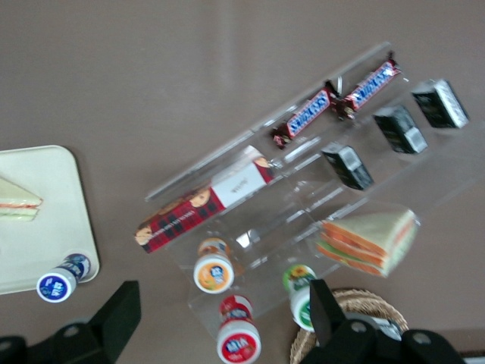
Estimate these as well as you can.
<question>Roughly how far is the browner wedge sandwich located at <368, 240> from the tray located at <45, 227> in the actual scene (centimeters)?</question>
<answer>Straight line: 56 centimeters.</answer>
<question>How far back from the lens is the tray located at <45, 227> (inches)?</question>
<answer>Roughly 21 inches from the viewpoint.</answer>
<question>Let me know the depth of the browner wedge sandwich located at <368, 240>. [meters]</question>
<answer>Maybe 0.35 meters.</answer>
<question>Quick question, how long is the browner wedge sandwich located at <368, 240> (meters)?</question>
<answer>Best guess, 0.13 meters.</answer>
